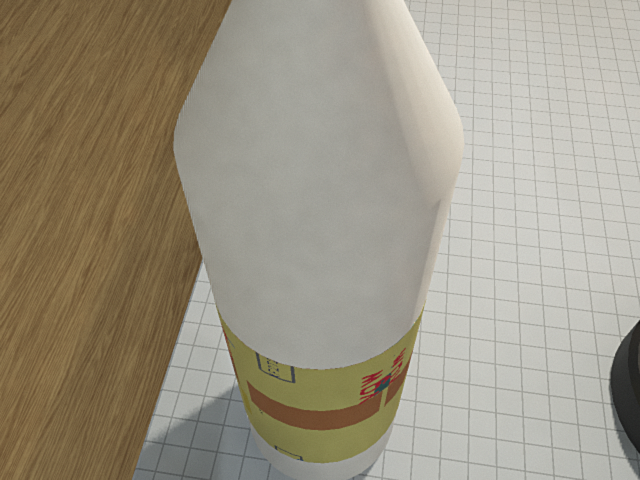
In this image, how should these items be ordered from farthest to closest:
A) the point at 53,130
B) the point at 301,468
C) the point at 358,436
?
the point at 53,130 > the point at 301,468 > the point at 358,436

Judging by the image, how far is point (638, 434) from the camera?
35.2 cm

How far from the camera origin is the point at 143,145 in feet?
4.98

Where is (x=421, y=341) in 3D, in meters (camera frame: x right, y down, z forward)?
(0.066, 0.066, 0.404)

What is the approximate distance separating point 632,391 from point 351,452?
6.57 inches

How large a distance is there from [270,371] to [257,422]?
0.08 meters

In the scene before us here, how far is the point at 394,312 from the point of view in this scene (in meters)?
0.21

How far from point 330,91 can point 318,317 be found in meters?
0.08

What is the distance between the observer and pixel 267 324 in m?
0.21

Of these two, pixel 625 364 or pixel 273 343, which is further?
pixel 625 364

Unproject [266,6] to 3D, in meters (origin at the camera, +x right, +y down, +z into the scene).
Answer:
(-0.012, -0.053, 0.142)

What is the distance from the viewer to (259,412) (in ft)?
0.96

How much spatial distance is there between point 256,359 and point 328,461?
0.359 ft

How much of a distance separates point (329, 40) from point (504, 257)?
1.092 ft

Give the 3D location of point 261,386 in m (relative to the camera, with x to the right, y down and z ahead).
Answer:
(-0.024, 0.061, 0.258)

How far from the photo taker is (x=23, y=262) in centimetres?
131.7

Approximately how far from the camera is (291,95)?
0.483ft

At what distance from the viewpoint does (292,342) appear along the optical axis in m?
0.21

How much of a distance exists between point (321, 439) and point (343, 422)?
0.02m

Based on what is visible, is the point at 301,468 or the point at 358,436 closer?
the point at 358,436

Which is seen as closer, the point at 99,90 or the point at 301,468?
the point at 301,468

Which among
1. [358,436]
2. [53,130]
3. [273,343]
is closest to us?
[273,343]

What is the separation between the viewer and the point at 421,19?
60.8cm
